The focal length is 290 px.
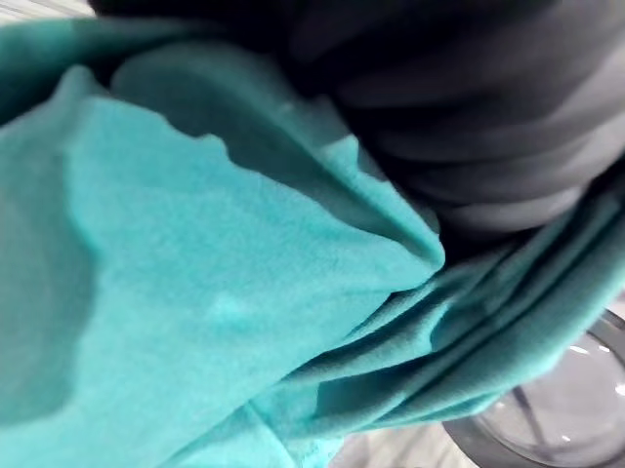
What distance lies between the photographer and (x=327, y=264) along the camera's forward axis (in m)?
0.062

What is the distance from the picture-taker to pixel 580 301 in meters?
0.065

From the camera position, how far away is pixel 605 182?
0.063 m

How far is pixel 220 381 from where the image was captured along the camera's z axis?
0.218 feet

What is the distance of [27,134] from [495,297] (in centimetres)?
9.9

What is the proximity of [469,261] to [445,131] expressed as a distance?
34 mm

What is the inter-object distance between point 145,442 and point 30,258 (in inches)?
1.77

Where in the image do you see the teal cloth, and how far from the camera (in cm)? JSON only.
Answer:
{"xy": [194, 274], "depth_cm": 5.8}

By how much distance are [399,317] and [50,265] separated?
0.074m

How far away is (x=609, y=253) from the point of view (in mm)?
63

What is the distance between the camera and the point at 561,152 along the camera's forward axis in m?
0.050

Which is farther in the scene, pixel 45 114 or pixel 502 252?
pixel 502 252

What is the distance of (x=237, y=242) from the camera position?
0.059m

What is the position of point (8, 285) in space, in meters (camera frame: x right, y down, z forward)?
(-0.060, 0.008, 0.056)

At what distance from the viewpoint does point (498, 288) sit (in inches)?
2.71

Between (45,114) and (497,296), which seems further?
(497,296)

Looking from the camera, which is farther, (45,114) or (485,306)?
(485,306)

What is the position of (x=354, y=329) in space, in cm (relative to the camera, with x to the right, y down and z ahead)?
(0.8, 2.1, 7.2)
